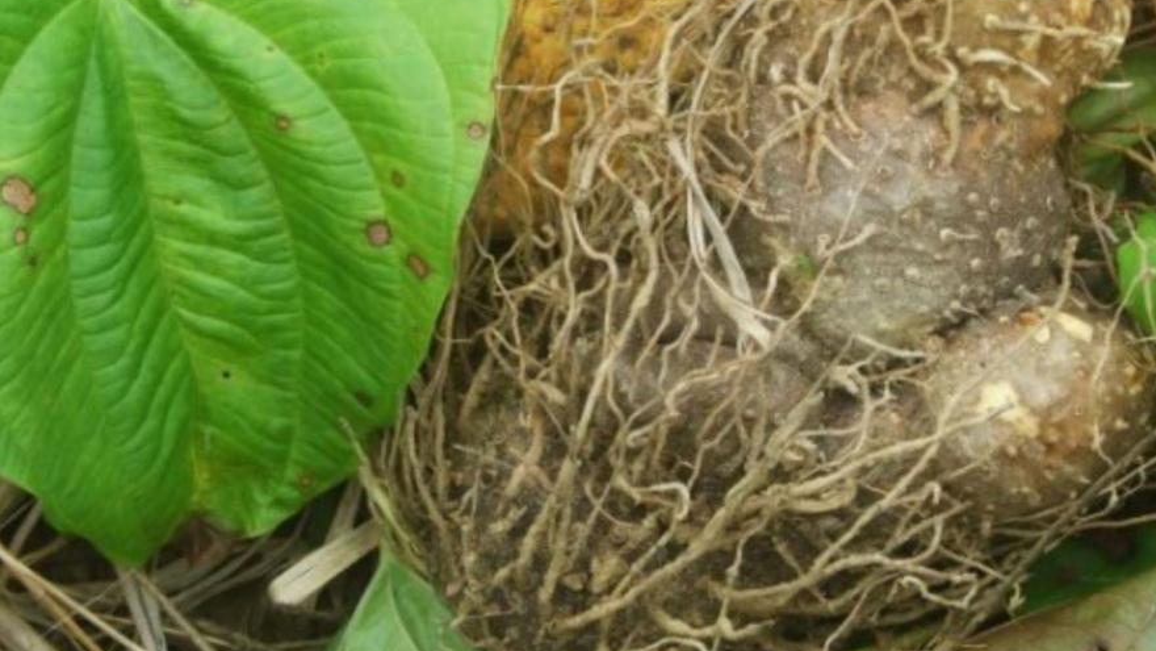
Could you work out the distance between the thin twig located at (x=323, y=566) and the brown tuber located at (x=903, y=159)?
Options: 12.0 inches | 25.0 inches | 5.7 inches
Answer: 5.7 inches
How far does the thin twig located at (x=323, y=566) lie from the point of view of this shot?
Options: 25.2 inches | 2.4 inches | 11.5 inches | 5.2 inches
Answer: 25.2 inches
Judging by the image, how wide do you think the thin twig located at (x=323, y=566) is?
Answer: 0.3 inches
